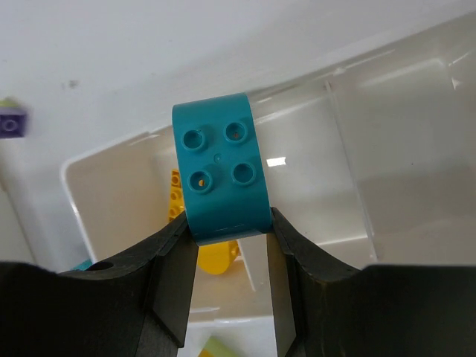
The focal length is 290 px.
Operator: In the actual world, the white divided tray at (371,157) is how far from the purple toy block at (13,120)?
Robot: approx 386mm
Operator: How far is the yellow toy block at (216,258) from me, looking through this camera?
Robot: Roughly 253mm from the viewpoint.
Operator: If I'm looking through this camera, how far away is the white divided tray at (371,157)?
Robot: That's 226mm.
